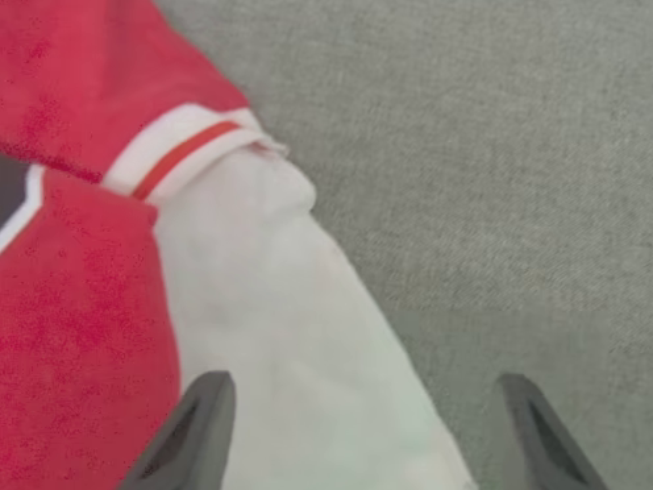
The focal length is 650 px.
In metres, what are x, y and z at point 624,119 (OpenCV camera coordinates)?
(0.108, -0.045, 0.234)

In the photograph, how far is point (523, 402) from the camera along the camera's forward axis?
9.6cm

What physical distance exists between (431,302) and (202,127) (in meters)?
0.09

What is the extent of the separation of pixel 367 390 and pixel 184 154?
0.09 meters

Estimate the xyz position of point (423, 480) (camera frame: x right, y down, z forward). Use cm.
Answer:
(2.7, 6.7, 18.1)

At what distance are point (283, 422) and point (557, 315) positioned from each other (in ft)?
0.30

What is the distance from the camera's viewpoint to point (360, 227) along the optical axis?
0.20m

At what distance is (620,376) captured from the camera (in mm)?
201

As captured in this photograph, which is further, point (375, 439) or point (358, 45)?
point (358, 45)

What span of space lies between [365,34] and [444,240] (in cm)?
7.8

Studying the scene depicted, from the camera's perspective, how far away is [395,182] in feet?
0.69

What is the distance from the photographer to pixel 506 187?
0.22 m

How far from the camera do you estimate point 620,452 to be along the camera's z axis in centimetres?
19.4

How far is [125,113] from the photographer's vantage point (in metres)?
0.19

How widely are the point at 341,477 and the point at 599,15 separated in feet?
0.64

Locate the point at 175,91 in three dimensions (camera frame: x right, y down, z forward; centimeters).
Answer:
(-4.4, -4.4, 19.2)

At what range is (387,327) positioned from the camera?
0.631ft

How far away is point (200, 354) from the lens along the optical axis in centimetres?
18.3

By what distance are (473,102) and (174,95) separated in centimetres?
10.0
